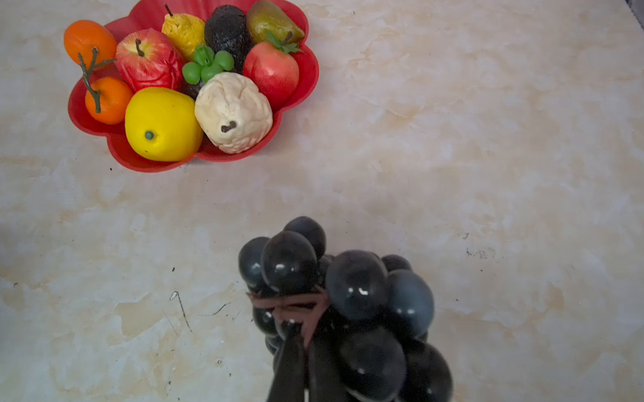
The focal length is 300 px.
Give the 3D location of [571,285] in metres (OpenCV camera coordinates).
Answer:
(0.213, 0.066, 0.272)

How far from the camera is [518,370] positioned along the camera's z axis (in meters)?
0.25

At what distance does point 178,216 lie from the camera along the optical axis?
28.4cm

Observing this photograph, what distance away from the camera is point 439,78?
1.181 ft

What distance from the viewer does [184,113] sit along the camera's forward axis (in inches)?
9.89

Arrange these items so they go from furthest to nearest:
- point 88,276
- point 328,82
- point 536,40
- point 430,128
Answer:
point 536,40, point 328,82, point 430,128, point 88,276

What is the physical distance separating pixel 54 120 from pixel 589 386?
0.56 meters

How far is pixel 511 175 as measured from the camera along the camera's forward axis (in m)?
0.31

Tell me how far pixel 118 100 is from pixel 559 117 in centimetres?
46.6

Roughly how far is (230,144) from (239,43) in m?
0.13

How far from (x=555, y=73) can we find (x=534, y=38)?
0.194 ft

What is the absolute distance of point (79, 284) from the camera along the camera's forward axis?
25.8 centimetres

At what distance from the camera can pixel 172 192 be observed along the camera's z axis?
294 mm

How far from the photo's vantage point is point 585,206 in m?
0.30

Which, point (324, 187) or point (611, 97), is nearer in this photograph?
point (324, 187)

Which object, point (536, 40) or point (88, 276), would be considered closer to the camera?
point (88, 276)

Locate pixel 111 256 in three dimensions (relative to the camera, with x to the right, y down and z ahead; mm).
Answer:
(-195, 47, 268)
